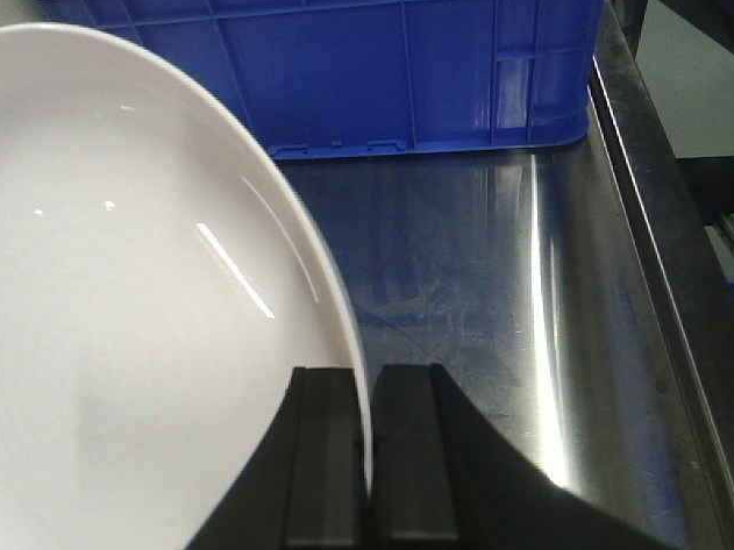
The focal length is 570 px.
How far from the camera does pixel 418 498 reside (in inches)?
3.36

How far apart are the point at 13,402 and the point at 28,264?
4.2 cm

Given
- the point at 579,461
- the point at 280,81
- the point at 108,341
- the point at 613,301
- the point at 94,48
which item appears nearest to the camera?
the point at 94,48

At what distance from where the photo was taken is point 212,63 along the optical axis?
0.448 meters

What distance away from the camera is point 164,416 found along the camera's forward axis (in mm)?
160

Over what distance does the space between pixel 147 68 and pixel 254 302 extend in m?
0.061

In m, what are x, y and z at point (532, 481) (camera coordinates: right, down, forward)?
(0.022, 0.028, 0.079)

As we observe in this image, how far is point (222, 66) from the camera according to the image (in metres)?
0.450

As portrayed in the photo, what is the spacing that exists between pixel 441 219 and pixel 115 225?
30.6 cm

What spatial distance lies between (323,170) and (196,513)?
373mm

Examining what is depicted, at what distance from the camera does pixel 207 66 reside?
17.77 inches

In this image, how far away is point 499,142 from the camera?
1.543 feet

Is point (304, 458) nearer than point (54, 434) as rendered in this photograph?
Yes

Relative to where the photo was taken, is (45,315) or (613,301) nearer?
(45,315)

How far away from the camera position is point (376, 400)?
0.348 feet

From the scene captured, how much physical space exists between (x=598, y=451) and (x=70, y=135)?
0.933 feet

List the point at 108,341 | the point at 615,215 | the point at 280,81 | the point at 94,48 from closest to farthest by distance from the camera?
1. the point at 94,48
2. the point at 108,341
3. the point at 615,215
4. the point at 280,81

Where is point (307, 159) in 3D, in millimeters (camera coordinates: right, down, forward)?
(-53, -103, 507)

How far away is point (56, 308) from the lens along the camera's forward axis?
6.56 inches

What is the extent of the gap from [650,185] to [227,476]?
0.363m

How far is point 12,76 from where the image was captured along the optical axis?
0.147 meters

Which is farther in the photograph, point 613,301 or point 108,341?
point 613,301

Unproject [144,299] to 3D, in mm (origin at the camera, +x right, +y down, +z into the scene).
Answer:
(-61, 7, 158)
